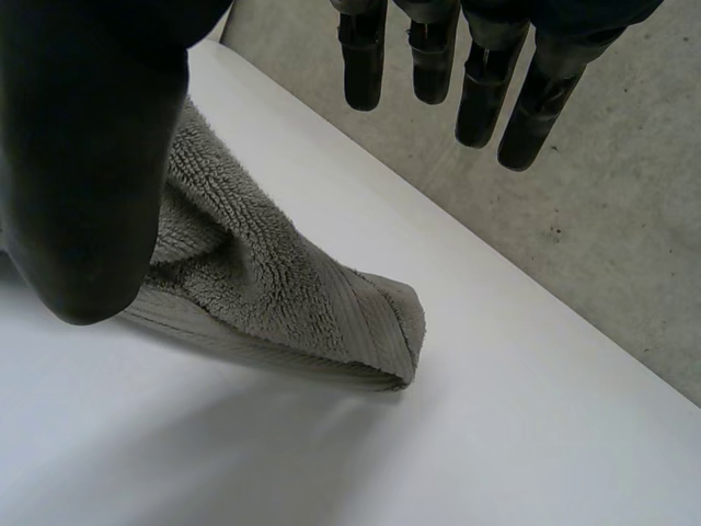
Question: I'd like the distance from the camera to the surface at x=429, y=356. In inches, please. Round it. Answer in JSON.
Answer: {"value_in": 14}

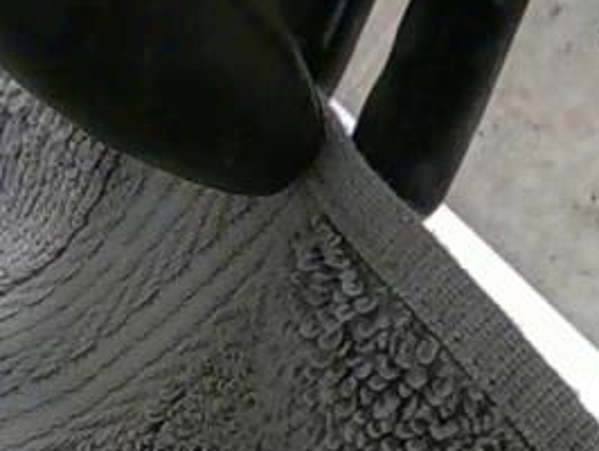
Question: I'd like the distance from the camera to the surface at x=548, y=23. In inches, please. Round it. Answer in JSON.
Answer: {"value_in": 24}

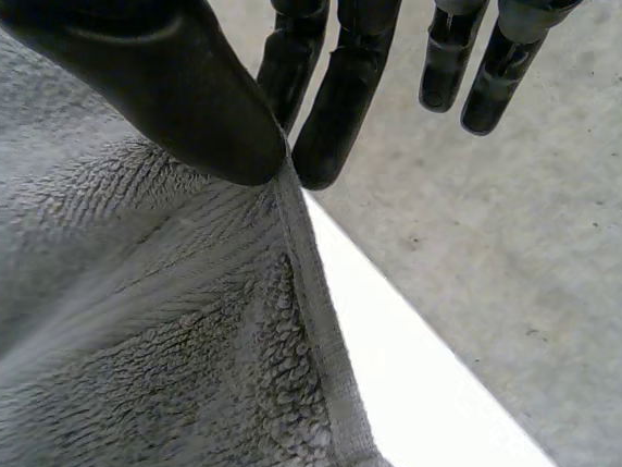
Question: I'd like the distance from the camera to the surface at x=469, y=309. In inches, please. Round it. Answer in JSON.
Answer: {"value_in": 25}

